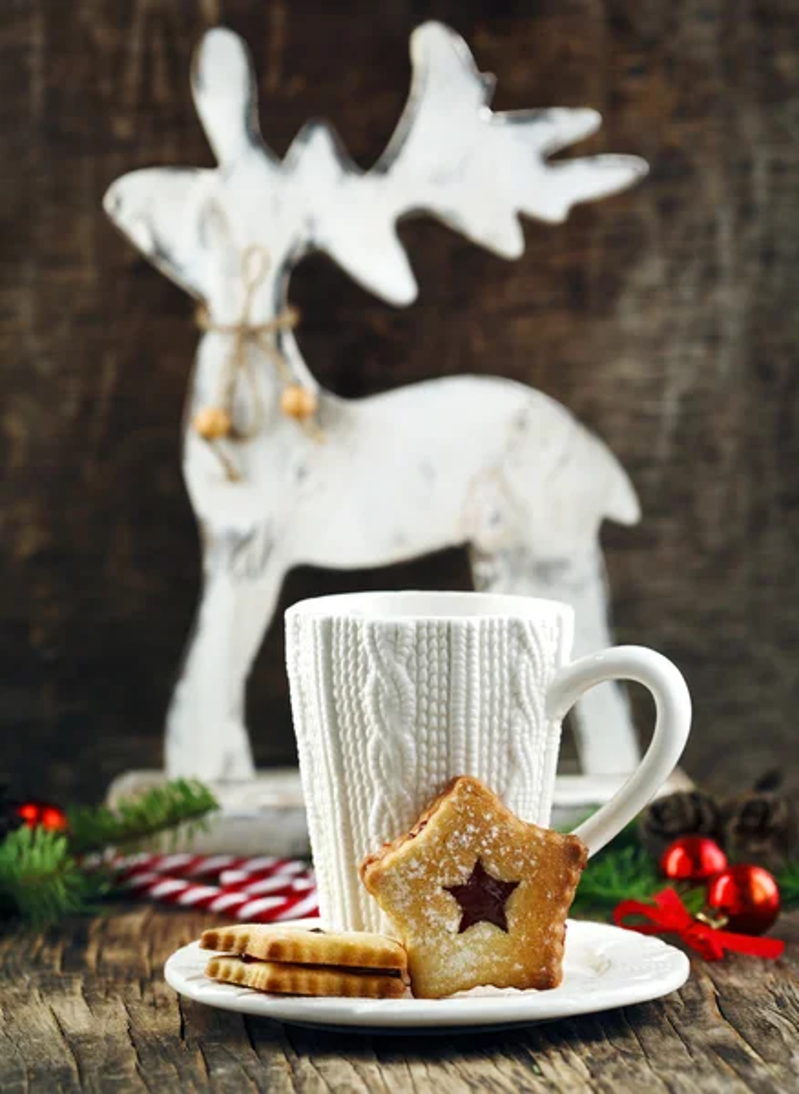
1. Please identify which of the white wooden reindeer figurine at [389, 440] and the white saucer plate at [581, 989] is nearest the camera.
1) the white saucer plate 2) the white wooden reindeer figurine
1) the white saucer plate
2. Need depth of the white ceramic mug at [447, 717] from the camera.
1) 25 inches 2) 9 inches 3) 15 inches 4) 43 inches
1) 25 inches
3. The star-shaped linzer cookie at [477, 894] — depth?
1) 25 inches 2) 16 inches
1) 25 inches
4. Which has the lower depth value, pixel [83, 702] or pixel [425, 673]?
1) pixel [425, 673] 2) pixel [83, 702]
1) pixel [425, 673]
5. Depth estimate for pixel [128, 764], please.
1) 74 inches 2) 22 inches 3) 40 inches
3) 40 inches
